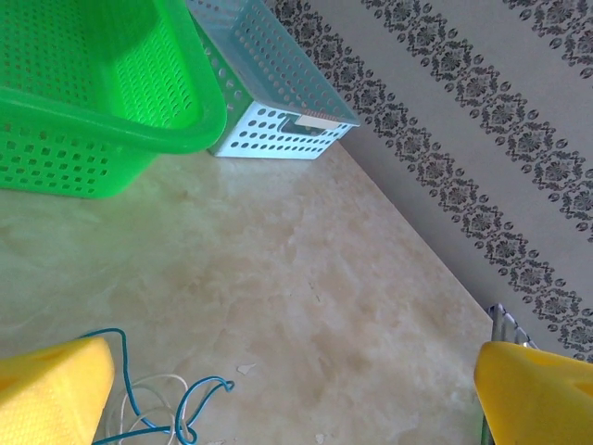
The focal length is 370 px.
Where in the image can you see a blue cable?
(190, 400)

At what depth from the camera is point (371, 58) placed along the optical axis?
64.8 cm

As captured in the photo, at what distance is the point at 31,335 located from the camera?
18.4 centimetres

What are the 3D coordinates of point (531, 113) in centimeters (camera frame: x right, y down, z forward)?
(36.6, -17.0, 54.8)

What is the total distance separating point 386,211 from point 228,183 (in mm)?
302

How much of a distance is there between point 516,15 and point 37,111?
634 millimetres

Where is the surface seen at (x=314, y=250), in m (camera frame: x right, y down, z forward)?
(0.026, 0.027, 0.388)

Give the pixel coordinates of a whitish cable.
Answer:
[149,408]

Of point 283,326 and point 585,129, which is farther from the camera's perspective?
point 585,129

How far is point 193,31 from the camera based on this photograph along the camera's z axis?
0.29 m

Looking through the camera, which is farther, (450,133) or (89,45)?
(450,133)

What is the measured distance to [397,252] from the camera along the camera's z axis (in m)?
0.51

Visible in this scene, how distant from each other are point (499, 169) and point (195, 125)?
542 mm

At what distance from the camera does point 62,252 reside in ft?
0.72

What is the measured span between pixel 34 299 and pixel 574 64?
0.68m

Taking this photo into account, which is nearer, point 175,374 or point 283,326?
point 175,374

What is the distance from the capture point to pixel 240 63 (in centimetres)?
55.8

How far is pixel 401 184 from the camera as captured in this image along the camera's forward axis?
0.67 m

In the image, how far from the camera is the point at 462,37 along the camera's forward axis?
1.868ft
